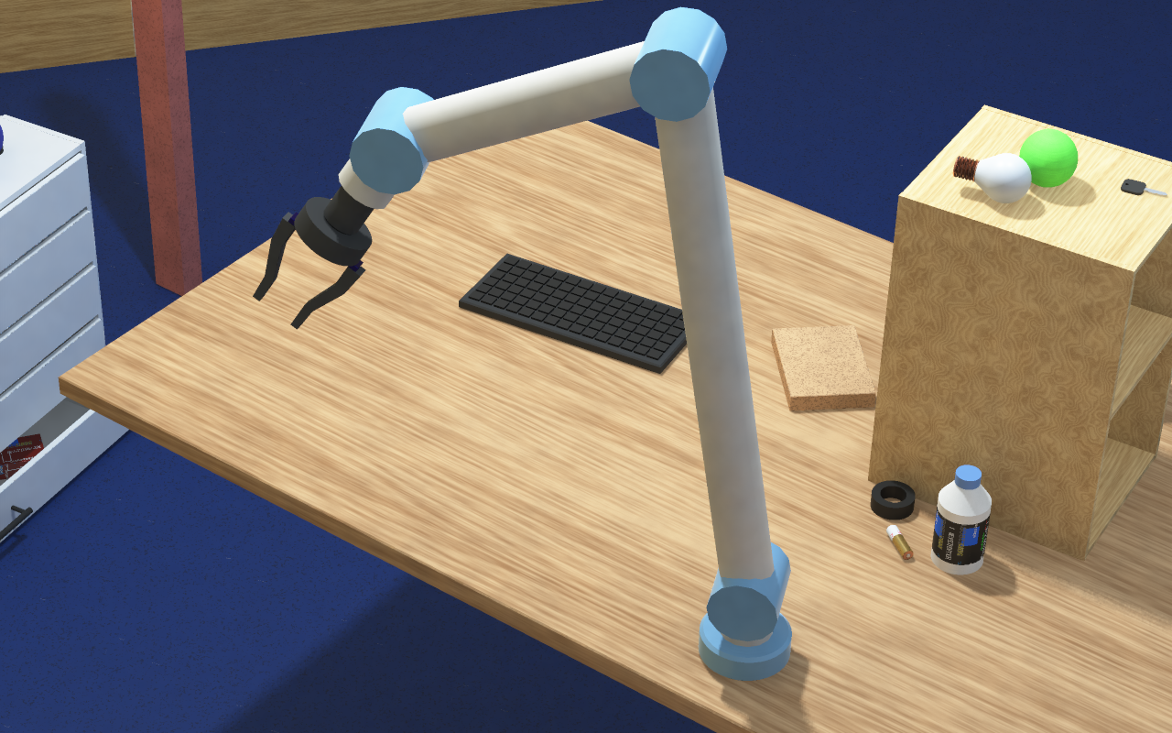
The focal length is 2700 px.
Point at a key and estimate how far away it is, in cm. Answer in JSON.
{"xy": [1138, 188], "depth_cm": 308.7}
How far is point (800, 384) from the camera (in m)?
3.432
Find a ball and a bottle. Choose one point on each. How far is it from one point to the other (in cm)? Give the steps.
Ball: pixel (1049, 157), depth: about 304.4 cm
Bottle: pixel (961, 523), depth: about 312.9 cm
Gap across the image: about 42.8 cm
Depth gap = 312.9 - 304.4 = 8.5 cm
Distance = sqrt(gap across the image^2 + depth gap^2) = sqrt(42.8^2 + 8.5^2) = 43.6 cm
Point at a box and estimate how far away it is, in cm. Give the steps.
Location: (822, 367)
Edges: (778, 369), (866, 366)
Span in the image = sqrt((866 - 778)^2 + (369 - 366)^2) = 88 px
Actual span: about 11.4 cm
Depth = focal length * actual span / span in the image = 2700 * 11.4 / 88 = 349.8 cm
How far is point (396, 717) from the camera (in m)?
4.222
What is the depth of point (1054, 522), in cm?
319.3
